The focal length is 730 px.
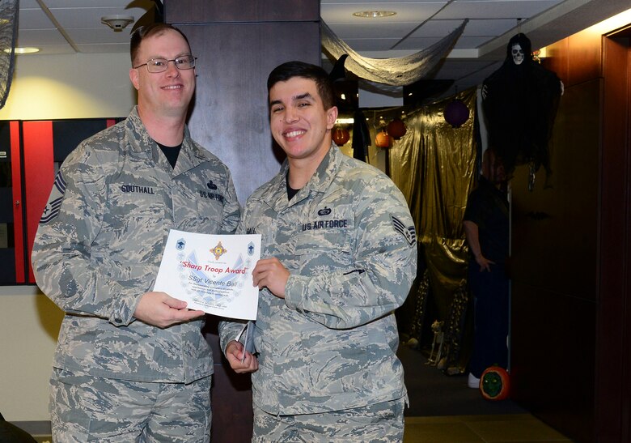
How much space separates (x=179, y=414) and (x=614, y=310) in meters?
3.22

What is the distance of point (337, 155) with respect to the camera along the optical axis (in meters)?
2.23

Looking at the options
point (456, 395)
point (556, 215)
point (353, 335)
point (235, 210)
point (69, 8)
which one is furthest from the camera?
point (456, 395)

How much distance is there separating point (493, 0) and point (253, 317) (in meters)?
2.97

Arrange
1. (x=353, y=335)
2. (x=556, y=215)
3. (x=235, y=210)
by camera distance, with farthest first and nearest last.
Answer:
(x=556, y=215) → (x=235, y=210) → (x=353, y=335)

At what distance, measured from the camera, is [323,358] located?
207 cm

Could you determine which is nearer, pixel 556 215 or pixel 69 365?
pixel 69 365

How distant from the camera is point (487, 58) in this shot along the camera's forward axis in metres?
5.95

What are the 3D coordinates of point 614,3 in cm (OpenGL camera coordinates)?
(166, 121, -408)

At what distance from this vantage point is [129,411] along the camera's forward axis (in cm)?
218

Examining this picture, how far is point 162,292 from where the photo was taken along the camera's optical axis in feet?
6.96

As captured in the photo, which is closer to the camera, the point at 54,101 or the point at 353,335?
the point at 353,335

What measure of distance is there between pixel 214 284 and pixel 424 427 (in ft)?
11.6

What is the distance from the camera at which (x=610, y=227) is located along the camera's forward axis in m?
4.50

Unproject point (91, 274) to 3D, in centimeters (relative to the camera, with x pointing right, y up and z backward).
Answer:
(-65, -15, -213)

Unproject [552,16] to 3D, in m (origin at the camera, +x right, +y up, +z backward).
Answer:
(1.48, 1.28, -4.57)

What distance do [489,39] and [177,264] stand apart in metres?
4.04

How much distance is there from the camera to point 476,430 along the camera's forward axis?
517 centimetres

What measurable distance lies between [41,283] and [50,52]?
3.92 m

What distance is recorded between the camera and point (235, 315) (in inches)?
83.3

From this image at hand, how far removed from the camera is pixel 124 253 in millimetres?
2234

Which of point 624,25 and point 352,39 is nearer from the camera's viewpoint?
point 624,25

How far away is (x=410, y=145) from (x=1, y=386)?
5184 mm
